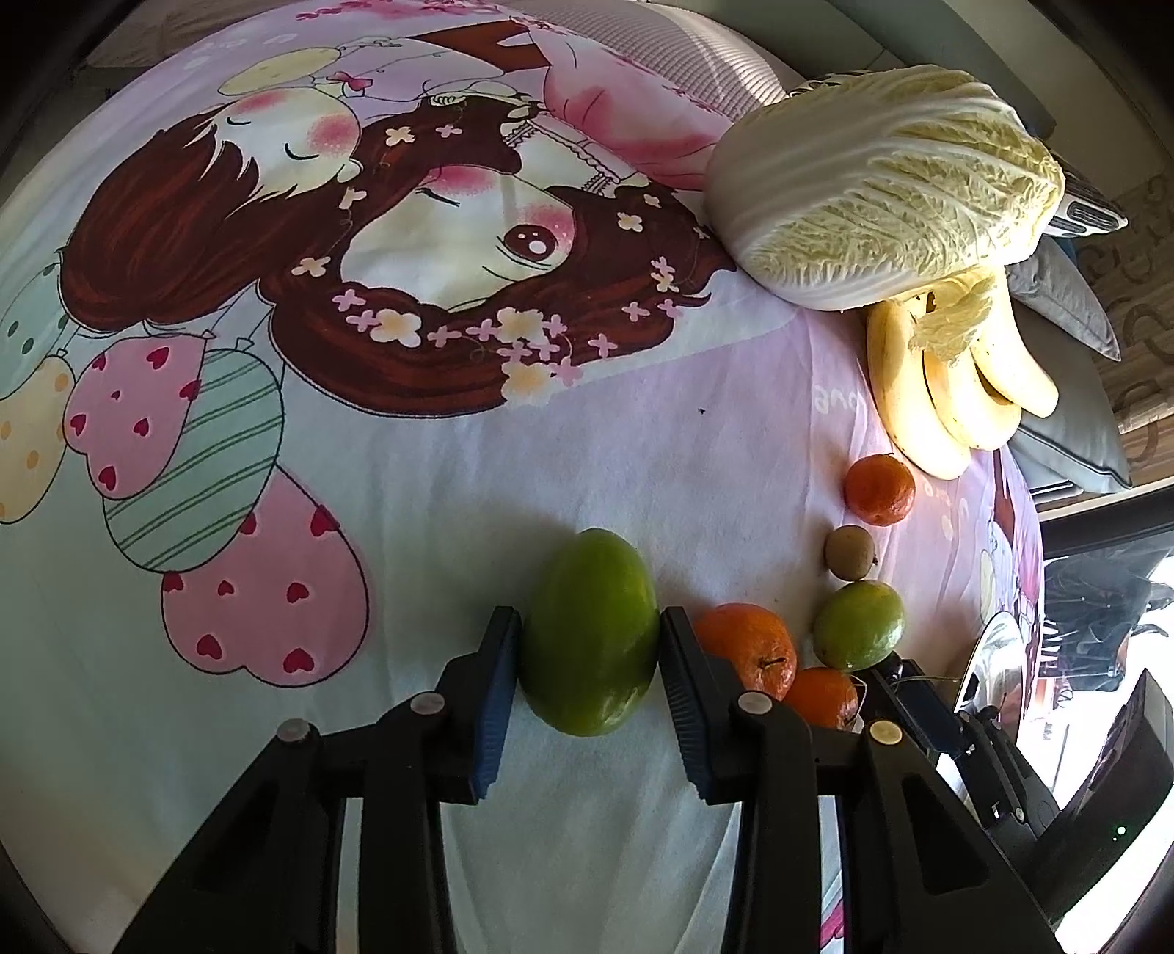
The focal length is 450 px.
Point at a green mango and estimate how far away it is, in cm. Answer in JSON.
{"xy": [591, 661], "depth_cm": 10.3}
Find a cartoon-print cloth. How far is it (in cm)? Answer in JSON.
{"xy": [441, 470], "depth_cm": 12.5}
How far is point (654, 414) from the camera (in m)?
0.16
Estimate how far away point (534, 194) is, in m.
0.15
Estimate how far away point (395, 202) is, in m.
0.13
